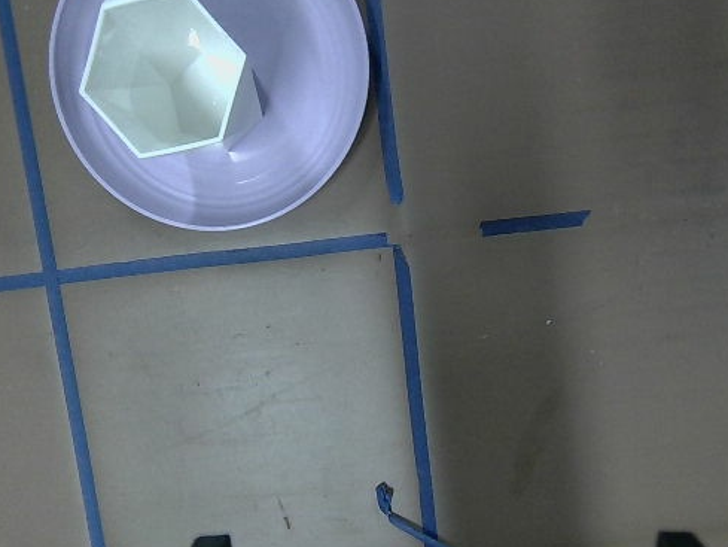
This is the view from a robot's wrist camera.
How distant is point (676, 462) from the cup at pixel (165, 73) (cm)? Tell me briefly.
43.5 cm
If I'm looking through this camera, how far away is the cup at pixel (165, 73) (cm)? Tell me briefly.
Looks like 44.3 cm.
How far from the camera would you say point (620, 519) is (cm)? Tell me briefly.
About 48.4 cm.
